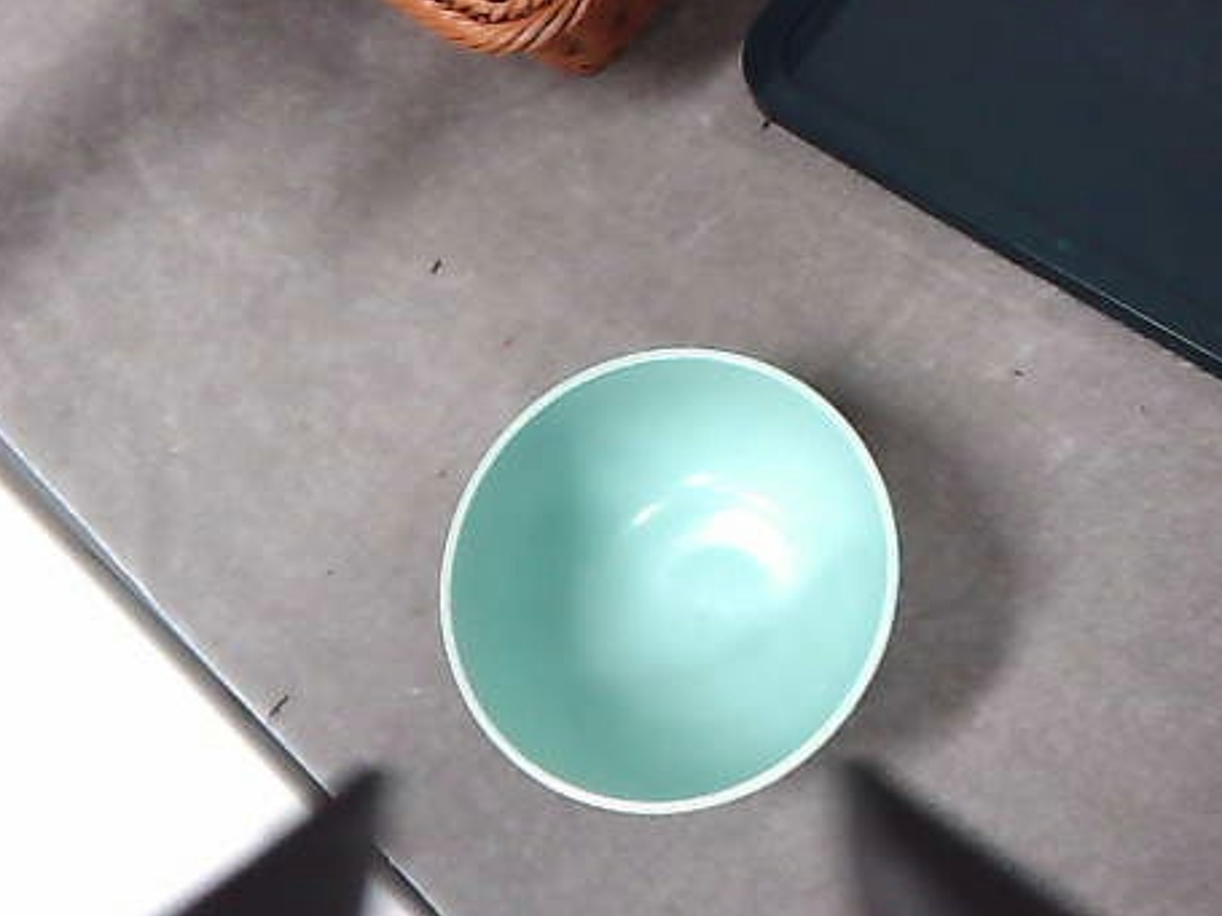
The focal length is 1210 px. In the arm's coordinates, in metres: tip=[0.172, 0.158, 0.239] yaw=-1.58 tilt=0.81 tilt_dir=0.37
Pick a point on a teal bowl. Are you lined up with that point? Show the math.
Teal bowl: at (667, 578)
Where the gripper would land if lowered straight down: (910, 913)
Error right in the image ≈ -0.061 m
Error up in the image ≈ 0.092 m
Image right, in the arm's axes = (cos(yaw), sin(yaw)) = (cos(-1.58), sin(-1.58)) = (-0.009, -1.000)
Image up, in the arm's axes = (-sin(yaw), cos(yaw)) = (1.000, -0.009)
Move = error right × image right + error up × image up = -0.061 × (-0.009, -1.000) + 0.092 × (1.000, -0.009) = (0.093, 0.060) m
Target = tip + move = (0.172, 0.158) + (0.093, 0.060) = (0.265, 0.218) m
Length of the move = √(0.093² + 0.060²) = 0.111 m
Lined up (within 0.02 m)? 0.111 ≥ 0.02, so no
